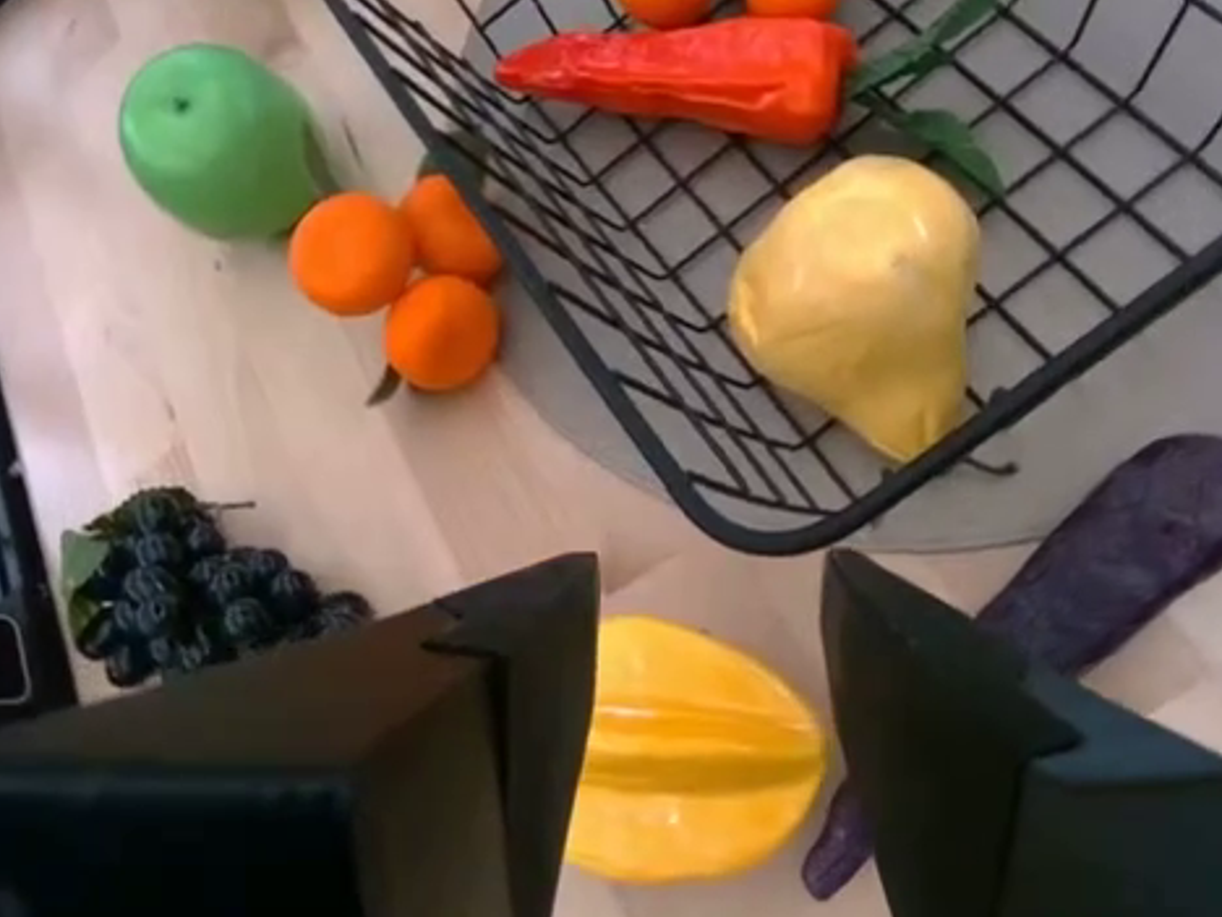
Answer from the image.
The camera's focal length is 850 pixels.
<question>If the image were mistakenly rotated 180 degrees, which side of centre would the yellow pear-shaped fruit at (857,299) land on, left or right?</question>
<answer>left</answer>
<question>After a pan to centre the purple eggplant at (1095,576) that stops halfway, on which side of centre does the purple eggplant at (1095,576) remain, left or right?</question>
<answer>right</answer>
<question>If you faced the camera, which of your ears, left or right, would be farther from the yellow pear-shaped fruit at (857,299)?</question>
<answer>right</answer>
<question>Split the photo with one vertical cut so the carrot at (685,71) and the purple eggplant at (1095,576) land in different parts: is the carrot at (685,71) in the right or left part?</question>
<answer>left</answer>
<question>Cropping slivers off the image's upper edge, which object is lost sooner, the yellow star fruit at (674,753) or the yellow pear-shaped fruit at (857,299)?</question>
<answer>the yellow pear-shaped fruit</answer>
